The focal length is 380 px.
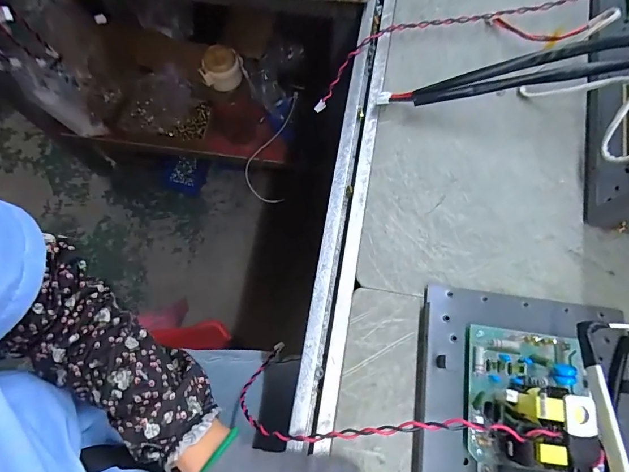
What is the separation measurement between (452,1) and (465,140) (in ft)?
0.694

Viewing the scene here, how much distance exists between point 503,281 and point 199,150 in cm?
81.3

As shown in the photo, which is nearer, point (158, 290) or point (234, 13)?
point (234, 13)

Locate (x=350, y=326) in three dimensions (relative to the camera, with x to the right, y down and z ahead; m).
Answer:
(0.036, 0.090, 0.374)

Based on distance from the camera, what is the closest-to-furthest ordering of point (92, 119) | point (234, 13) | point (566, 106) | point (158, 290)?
point (566, 106)
point (234, 13)
point (92, 119)
point (158, 290)

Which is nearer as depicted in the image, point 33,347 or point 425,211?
point 33,347

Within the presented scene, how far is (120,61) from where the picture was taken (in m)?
0.873

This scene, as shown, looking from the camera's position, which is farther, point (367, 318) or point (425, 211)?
point (425, 211)

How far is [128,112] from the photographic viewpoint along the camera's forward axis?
3.013ft

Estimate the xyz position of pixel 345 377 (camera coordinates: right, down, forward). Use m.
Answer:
(0.030, 0.136, 0.361)

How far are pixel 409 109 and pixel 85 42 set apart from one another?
2.547 feet

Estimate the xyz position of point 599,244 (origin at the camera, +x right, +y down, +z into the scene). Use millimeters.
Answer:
(308, 9, 407)

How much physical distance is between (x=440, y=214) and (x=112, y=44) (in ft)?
2.657

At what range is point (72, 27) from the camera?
783 millimetres

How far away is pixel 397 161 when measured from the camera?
434mm

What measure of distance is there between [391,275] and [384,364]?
0.292 ft

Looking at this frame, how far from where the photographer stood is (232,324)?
1028 millimetres

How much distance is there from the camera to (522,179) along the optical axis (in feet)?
1.396

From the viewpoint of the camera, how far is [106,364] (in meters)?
0.315

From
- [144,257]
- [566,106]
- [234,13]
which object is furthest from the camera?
[144,257]

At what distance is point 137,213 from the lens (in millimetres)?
1204

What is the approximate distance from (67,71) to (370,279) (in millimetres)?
962

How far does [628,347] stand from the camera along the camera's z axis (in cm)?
36.2
